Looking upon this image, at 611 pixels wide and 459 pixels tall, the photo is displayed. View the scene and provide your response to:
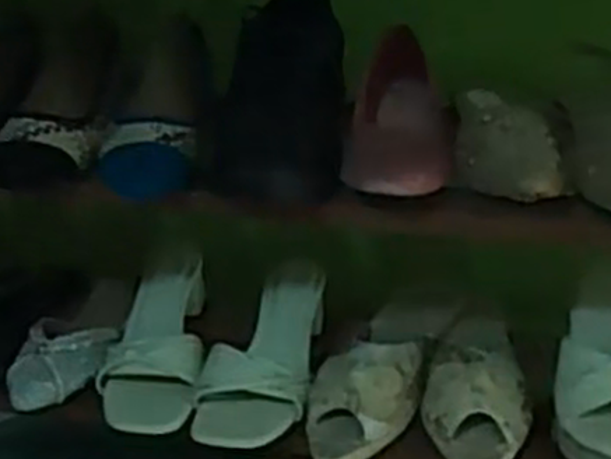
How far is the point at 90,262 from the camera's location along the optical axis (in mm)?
1120

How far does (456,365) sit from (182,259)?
31.9 cm

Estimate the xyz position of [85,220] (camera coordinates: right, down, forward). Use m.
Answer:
(-0.227, -0.009, 1.108)

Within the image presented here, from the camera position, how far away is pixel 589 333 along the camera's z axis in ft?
3.11

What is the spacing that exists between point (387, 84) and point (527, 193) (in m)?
0.21

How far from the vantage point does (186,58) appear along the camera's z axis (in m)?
0.96

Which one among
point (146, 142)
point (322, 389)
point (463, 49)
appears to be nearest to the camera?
point (146, 142)

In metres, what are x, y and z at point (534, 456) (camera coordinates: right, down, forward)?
(0.191, 0.190, 0.921)

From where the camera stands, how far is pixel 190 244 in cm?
109.5

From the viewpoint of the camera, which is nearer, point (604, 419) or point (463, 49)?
point (604, 419)

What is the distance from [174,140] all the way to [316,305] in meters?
0.27

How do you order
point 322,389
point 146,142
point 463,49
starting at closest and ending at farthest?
point 146,142
point 322,389
point 463,49

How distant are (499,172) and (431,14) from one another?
0.34 metres

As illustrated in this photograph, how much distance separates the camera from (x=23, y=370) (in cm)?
97.3

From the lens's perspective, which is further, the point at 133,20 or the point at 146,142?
the point at 133,20

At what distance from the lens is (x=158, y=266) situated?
1094 mm

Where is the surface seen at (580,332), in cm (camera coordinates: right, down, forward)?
(23.6, 8.8, 95.1)

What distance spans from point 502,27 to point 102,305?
488mm

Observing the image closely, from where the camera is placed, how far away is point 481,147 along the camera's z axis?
0.80 meters

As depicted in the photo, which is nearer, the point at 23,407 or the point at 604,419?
the point at 604,419

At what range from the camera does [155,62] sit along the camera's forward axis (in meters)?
0.86

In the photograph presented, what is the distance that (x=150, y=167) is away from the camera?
81.0cm

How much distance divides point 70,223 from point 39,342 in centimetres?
16.3
